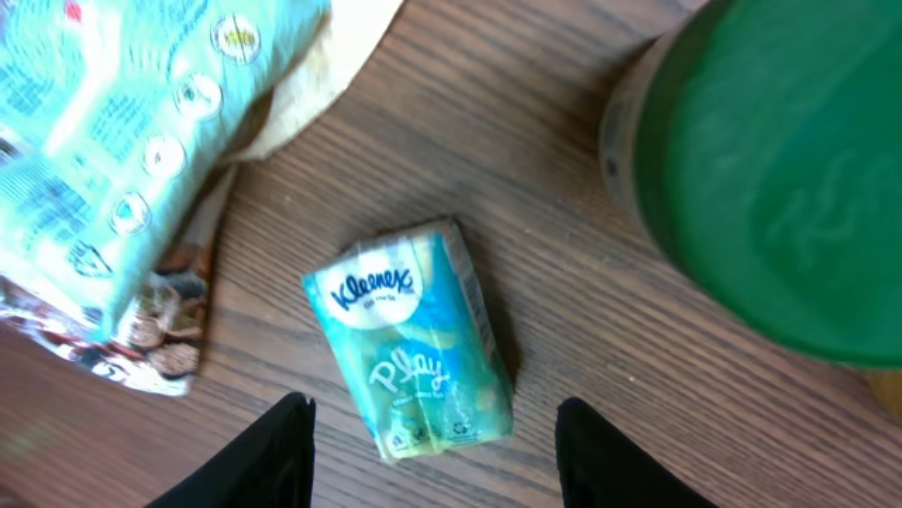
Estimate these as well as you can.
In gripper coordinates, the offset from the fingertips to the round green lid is 4.4 centimeters to the right, 5.8 centimeters up and 0.9 centimeters back.
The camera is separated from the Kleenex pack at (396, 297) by 14.6 centimeters.
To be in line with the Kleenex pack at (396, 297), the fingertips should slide 1.6 centimeters to the left.
